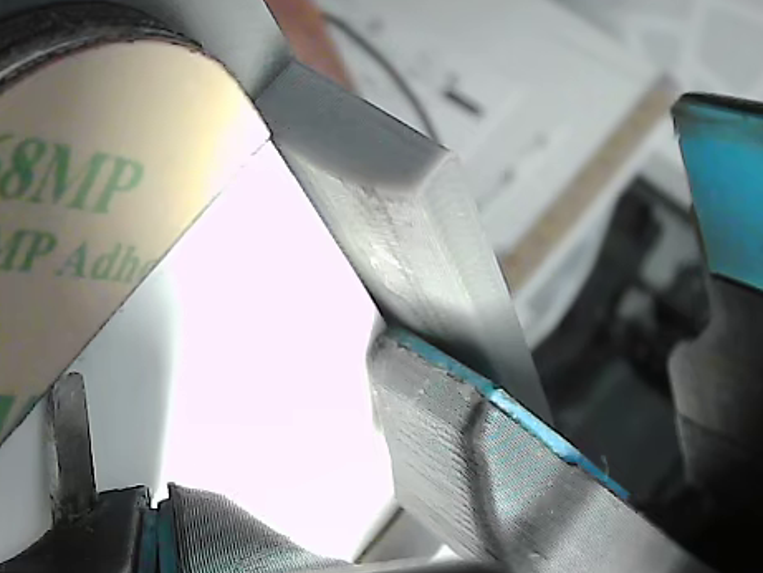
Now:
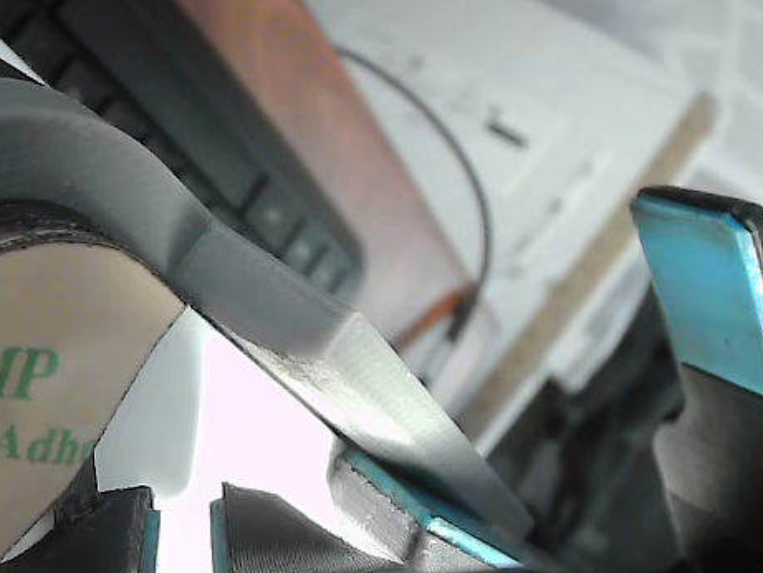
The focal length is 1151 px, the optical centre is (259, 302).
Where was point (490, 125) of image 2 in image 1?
[447, 92]
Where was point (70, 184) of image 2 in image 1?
out of view
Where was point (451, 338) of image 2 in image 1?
hidden
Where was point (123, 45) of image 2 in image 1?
out of view
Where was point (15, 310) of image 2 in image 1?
[112, 109]
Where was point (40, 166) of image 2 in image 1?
out of view
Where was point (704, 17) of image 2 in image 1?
[668, 2]
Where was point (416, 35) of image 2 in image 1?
[378, 0]
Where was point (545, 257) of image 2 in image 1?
[496, 227]
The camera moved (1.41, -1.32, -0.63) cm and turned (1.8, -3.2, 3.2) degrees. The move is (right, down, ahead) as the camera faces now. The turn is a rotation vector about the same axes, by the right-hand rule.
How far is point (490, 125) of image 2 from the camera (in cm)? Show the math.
Match in image 1: (447, 92)
Lens distortion: too large to triangulate
Depth ≈ 165.1 cm
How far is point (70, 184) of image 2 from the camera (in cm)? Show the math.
Match in image 1: out of view, so can't triangulate
Depth ≈ 10.8 cm
